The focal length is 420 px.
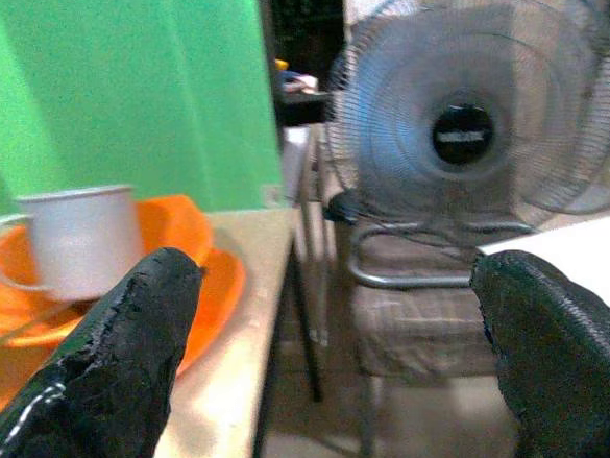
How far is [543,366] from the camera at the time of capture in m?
0.074

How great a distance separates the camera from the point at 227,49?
0.410 m

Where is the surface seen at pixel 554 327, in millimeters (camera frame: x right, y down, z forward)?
(42, 17, 71)

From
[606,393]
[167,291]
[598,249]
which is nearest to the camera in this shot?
[606,393]

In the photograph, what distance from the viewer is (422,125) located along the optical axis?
678 millimetres

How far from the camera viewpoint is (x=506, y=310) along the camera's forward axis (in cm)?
8.6

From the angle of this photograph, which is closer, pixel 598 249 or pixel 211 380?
pixel 211 380

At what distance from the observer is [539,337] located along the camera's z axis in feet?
0.246

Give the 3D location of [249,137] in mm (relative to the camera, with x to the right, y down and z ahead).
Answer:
(-58, -97, 449)

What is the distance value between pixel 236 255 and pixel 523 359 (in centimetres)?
34.8

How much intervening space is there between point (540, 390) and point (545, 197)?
73.4 cm

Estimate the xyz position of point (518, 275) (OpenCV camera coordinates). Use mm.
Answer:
(42, 9, 83)

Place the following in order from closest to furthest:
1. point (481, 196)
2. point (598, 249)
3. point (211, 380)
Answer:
point (211, 380) → point (598, 249) → point (481, 196)

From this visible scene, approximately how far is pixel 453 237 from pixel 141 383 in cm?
84.1

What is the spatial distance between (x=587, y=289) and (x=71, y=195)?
0.304 meters

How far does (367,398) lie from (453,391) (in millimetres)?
281

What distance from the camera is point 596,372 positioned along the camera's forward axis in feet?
0.202

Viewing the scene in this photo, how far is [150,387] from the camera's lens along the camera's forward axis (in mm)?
73

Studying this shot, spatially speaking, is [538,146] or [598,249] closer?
[598,249]

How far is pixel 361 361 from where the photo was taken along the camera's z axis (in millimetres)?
767

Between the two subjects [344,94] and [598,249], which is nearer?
[598,249]

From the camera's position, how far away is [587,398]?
0.208 feet

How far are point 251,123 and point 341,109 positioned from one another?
1.054 feet
